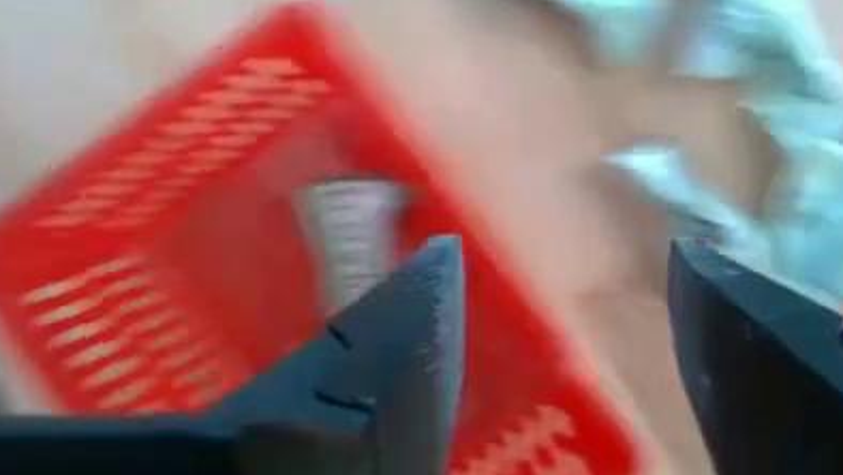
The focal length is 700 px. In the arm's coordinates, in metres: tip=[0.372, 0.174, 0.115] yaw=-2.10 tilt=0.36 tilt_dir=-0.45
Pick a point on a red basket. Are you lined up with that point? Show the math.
Red basket: pixel (142, 270)
Going straight down, the gripper lands at: (552, 203)
Offset right in the picture: about -0.130 m
Offset up in the picture: about -0.021 m
Picture right, in the arm's axes = (cos(yaw), sin(yaw)) = (cos(-2.10), sin(-2.10)) = (-0.505, -0.863)
Picture up, in the arm's axes = (-sin(yaw), cos(yaw)) = (0.863, -0.505)
Move = offset right * picture right + offset up * picture up = -0.130 * (-0.505, -0.863) + (-0.021) * (0.863, -0.505) = (0.048, 0.123) m
New position = tip + move = (0.372, 0.174) + (0.048, 0.123) = (0.420, 0.297) m
Distance to move = sqrt(0.048^2 + 0.123^2) = 0.132 m
Lined up (within 0.02 m)? 0.132 >= 0.02, so no
